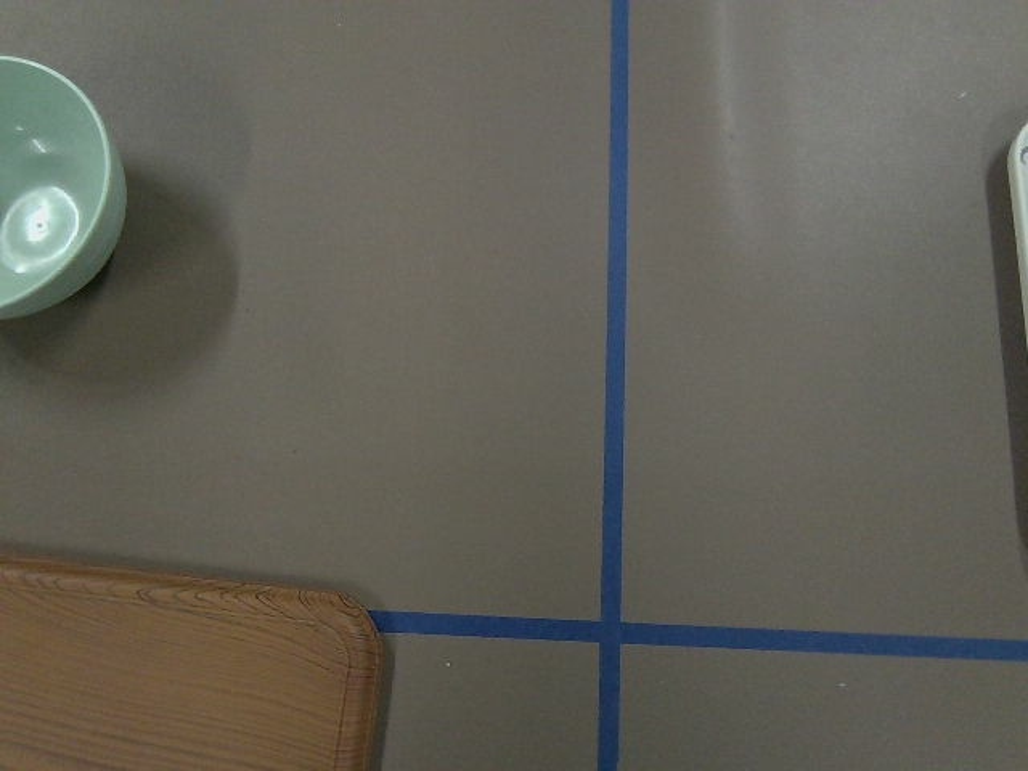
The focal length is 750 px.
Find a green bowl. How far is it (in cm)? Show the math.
Position in the image: (61, 175)
Opposite edges: (62, 76), (62, 299)
Apparent size = 299 - 76 = 223 px
Physical size ~ 10.9 cm
Distance from the camera = focal length * physical size / apparent size = 750 * 10.9 / 223 = 36.7 cm
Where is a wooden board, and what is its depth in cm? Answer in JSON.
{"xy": [134, 670], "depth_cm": 35.2}
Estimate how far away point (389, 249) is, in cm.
40.4
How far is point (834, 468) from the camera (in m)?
0.379
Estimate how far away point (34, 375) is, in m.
0.390
